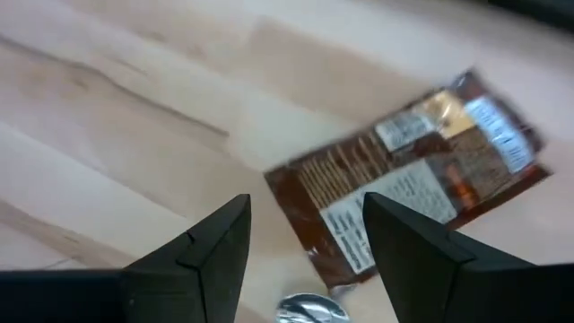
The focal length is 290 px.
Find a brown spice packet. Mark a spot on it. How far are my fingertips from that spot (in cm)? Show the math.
Where the fingertips would meet: pixel (314, 209), depth ≈ 10.9 cm
Brown spice packet: pixel (443, 156), depth ≈ 15.0 cm
Ahead = object depth - fingertip depth = 15.0 - 10.9 = 4.1 cm
Right of the fingertips ≈ 7.1 cm
Down from the fingertips ≈ -2.0 cm
Total distance = sqrt(ahead^2 + right^2 + down^2) = sqrt(4.1^2 + 7.1^2 + (-2.0)^2) = 8.4 cm
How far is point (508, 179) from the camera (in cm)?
14.3
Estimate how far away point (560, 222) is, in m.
0.16
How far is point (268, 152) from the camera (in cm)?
18.1
